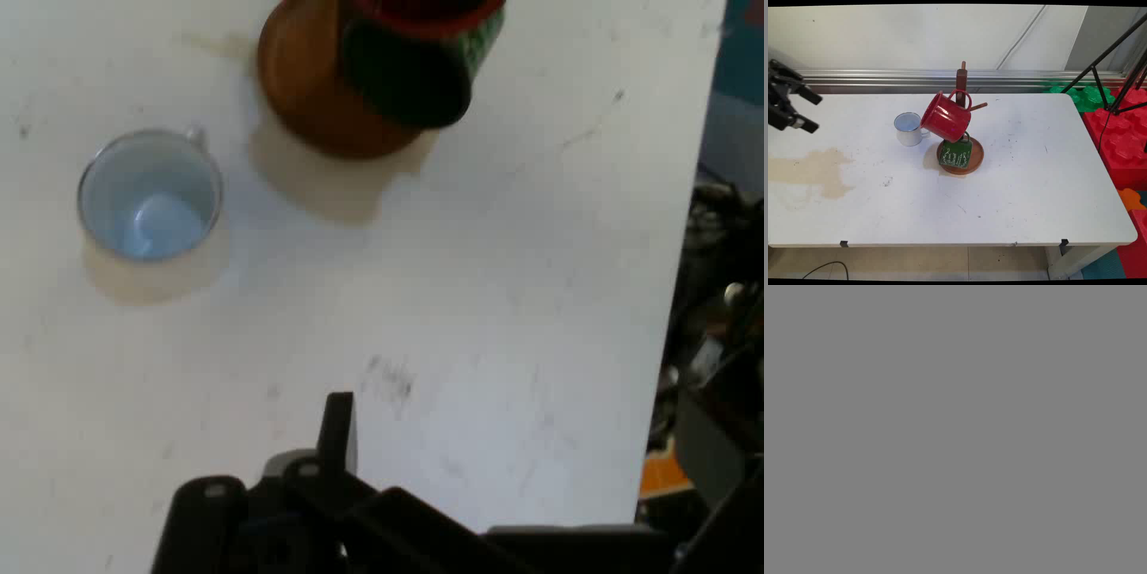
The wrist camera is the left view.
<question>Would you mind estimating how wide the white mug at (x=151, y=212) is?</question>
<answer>around 8.6 cm</answer>
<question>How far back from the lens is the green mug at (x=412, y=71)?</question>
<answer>around 48.5 cm</answer>
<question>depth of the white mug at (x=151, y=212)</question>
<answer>around 53.3 cm</answer>
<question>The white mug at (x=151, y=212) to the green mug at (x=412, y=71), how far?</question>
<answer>around 21.6 cm</answer>
